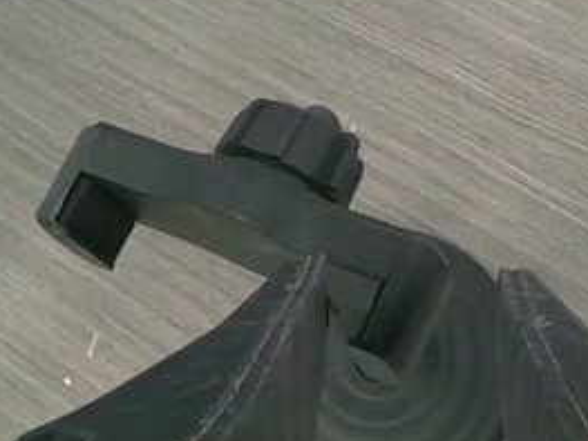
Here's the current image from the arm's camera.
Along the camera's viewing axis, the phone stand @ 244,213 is 16 cm out.
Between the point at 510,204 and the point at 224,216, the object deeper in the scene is the point at 510,204.
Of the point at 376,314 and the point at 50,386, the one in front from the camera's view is the point at 376,314.
